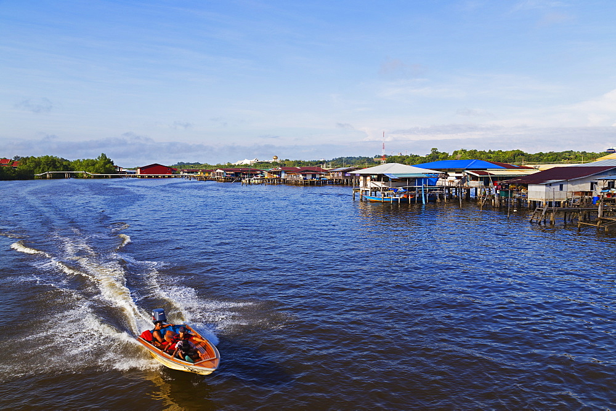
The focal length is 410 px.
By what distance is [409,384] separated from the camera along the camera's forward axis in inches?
523

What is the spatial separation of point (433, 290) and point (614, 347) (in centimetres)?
818

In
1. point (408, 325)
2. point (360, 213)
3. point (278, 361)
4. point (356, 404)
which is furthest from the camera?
point (360, 213)

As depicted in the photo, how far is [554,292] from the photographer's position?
2117cm

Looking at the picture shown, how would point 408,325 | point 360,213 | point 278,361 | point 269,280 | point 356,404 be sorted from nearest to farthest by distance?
point 356,404 < point 278,361 < point 408,325 < point 269,280 < point 360,213

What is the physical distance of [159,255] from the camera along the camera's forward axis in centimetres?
2992

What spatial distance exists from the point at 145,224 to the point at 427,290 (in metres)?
34.3

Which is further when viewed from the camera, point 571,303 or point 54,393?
point 571,303

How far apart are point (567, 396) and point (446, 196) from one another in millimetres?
62484

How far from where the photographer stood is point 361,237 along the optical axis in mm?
36844

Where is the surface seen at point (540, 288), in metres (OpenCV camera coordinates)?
(12.55, 4.47, 21.91)

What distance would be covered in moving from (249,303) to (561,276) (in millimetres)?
18199

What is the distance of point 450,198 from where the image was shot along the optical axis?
71188 millimetres

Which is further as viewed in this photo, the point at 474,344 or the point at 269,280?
the point at 269,280

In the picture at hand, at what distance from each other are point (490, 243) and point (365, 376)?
76.5 feet

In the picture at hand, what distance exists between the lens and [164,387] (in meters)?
13.2

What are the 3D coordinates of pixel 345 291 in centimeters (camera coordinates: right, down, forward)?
(203, 459, 2170)

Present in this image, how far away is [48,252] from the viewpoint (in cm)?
3105

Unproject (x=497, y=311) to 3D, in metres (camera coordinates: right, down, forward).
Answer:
(8.80, 4.91, 18.86)

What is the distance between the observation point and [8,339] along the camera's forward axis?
16328mm

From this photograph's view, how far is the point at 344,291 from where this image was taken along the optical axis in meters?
21.6

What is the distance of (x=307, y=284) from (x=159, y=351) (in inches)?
407
